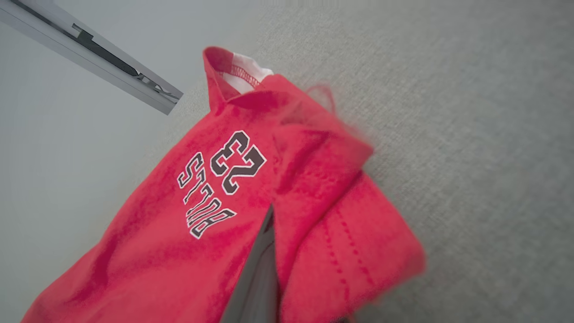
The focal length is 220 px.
How far off is pixel [132, 259] from the garment at [179, 233] in cm? Just the number. -> 4.7
Tell which is farther away: pixel [407, 108] or the garment at [179, 233]. -> garment at [179, 233]
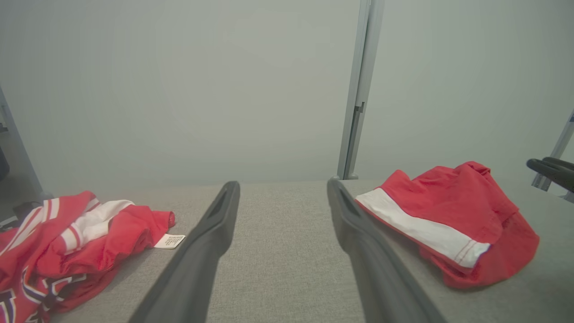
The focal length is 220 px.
How far off is the crumpled striped garment at [67, 242] from the folded red garment at [461, 210] in cm? Just the number. -> 43.1
Tell which is farther away: the crumpled striped garment at [67, 242] or the folded red garment at [461, 210]. -> folded red garment
